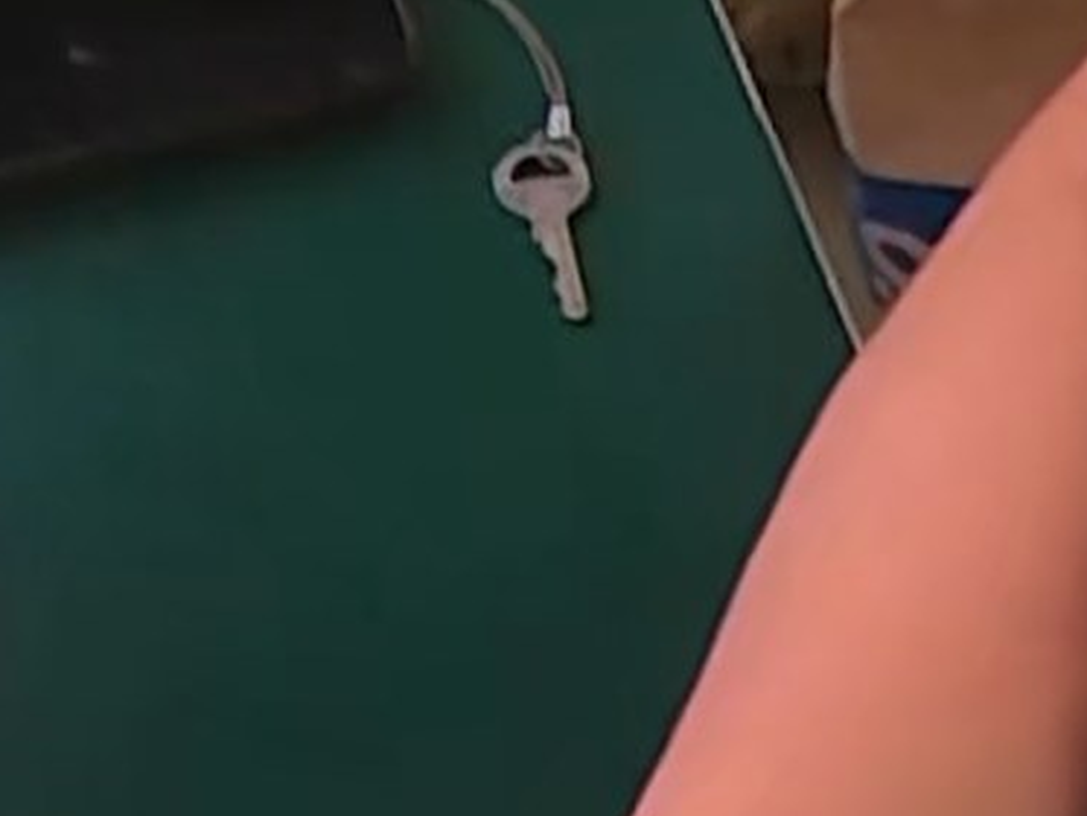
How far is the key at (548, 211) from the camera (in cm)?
38.7
